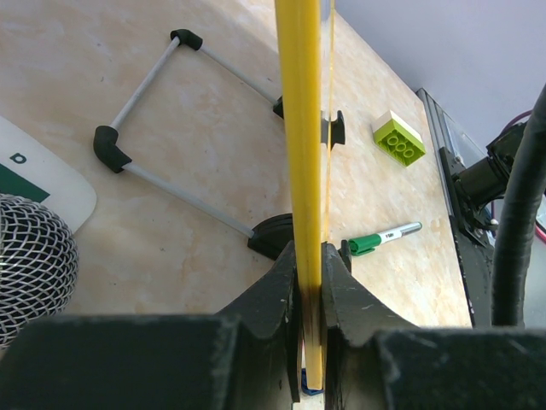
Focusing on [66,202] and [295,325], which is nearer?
[295,325]

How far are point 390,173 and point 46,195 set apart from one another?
354 mm

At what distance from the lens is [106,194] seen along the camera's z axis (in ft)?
0.624

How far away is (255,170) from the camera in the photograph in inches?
10.75

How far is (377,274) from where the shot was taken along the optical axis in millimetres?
305

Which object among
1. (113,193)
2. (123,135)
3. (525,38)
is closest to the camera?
(113,193)

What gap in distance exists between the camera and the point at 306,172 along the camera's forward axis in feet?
0.245

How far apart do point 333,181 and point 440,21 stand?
547 millimetres

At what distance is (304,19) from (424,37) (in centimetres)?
77.6

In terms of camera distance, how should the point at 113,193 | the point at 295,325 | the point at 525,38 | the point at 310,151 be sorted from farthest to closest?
the point at 525,38 → the point at 113,193 → the point at 295,325 → the point at 310,151

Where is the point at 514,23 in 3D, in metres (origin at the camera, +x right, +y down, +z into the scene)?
(0.459, -0.345, 0.651)

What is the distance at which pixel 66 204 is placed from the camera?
174mm

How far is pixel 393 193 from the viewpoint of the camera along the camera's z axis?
1.341 ft

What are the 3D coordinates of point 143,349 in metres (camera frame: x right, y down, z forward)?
(-0.011, 0.013, 0.033)

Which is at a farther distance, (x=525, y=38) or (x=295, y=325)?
(x=525, y=38)

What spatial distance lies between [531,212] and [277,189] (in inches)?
8.05

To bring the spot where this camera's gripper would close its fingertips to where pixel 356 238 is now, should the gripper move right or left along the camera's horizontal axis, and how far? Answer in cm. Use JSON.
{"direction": "right", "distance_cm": 5.3}

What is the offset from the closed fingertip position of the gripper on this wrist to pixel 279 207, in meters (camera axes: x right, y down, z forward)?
(-0.010, -0.017, 0.120)

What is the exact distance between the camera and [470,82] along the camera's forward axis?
0.744m

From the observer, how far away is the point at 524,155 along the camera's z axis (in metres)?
0.077

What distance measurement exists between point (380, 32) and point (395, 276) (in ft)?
1.883

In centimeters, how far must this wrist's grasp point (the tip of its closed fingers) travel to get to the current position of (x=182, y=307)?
7.5

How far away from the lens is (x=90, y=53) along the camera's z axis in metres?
0.231

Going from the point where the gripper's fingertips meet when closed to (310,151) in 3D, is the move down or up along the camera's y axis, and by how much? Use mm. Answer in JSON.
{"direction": "up", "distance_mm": 30}

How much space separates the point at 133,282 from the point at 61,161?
6.7 centimetres

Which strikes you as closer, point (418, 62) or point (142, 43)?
point (142, 43)

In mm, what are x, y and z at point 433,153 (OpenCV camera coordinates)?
(266, -86, 586)
